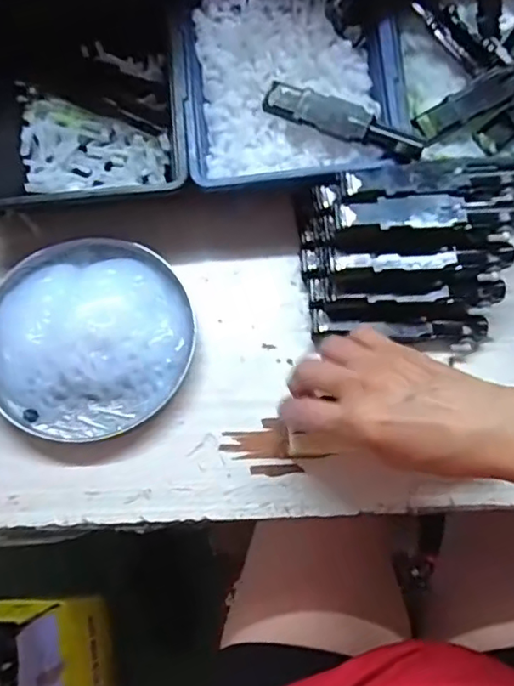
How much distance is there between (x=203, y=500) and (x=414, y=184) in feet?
0.796

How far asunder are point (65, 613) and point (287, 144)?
2.033ft

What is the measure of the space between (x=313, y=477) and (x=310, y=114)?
249 mm

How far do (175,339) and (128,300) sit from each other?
4.1 cm

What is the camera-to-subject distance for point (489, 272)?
14.98 inches

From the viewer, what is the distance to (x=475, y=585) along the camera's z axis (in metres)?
0.547

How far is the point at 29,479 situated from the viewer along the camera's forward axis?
38.9cm

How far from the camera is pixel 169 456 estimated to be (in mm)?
393

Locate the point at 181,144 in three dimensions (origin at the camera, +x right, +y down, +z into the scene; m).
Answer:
(-0.051, -0.134, 0.405)

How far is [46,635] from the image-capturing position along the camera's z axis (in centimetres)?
65.0

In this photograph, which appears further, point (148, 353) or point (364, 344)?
point (148, 353)

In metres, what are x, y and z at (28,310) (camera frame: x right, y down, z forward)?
(-0.156, -0.022, 0.406)

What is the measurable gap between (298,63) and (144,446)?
29.3cm

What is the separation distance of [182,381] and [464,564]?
1.133 ft

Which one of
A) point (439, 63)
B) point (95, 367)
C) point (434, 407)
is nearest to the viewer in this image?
point (434, 407)

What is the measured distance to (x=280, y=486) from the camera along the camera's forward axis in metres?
0.385

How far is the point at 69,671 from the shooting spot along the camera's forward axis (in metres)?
0.694

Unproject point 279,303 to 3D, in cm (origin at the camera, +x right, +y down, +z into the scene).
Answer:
(1.6, -2.9, 42.6)

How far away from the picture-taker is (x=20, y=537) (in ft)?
1.249

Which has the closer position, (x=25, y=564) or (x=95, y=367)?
(x=95, y=367)

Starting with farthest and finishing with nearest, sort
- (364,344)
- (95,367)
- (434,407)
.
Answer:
(95,367) > (364,344) > (434,407)

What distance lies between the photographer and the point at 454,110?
412 mm

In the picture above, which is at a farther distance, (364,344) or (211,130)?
(211,130)
